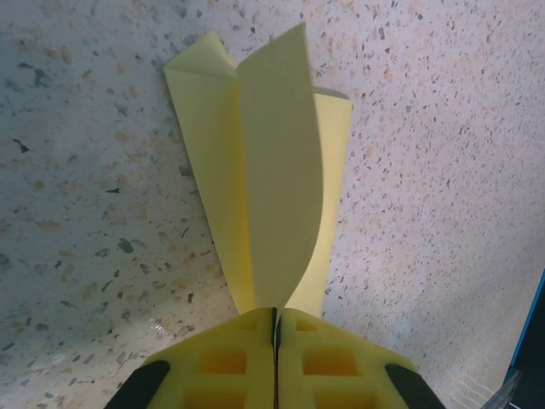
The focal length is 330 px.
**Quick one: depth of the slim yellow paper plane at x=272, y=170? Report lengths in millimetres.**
91 millimeters

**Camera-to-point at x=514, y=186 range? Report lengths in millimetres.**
291 millimeters

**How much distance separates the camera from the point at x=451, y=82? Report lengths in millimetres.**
177 millimeters

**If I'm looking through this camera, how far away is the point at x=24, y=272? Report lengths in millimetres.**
78 millimeters

